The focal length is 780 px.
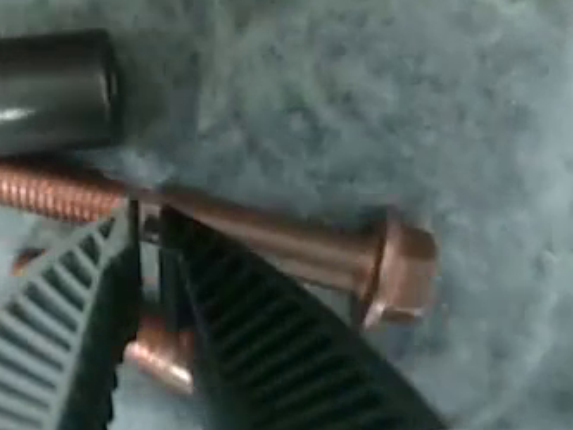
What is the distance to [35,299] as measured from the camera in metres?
0.105

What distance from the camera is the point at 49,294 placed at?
10.3 cm

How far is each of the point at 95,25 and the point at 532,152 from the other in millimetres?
78

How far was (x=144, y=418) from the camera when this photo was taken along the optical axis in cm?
14.2

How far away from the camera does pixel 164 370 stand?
13.4 centimetres

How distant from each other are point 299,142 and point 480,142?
31 mm

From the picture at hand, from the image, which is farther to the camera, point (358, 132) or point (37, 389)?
point (358, 132)

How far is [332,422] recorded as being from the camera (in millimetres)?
90

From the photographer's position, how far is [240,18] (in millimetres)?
130

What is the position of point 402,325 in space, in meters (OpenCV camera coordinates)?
(0.020, 0.019, 0.143)

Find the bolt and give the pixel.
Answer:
[256, 239]

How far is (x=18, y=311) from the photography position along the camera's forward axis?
0.102m

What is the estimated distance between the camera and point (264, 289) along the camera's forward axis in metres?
0.110

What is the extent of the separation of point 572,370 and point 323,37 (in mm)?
74

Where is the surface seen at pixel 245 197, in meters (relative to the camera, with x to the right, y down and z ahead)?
(-0.007, -0.003, 0.137)

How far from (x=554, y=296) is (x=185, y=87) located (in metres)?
0.074
